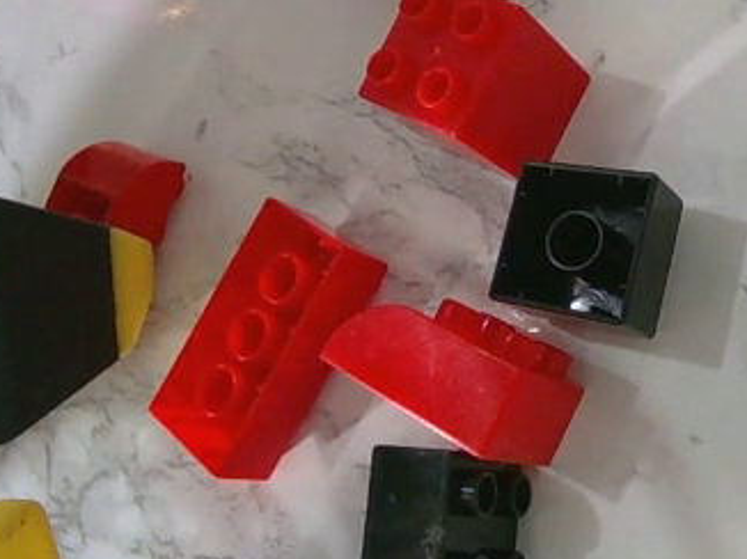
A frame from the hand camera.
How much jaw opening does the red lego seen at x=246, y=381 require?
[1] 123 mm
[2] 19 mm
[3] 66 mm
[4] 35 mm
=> [4] 35 mm
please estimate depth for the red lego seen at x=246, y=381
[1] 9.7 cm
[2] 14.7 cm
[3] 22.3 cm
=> [3] 22.3 cm
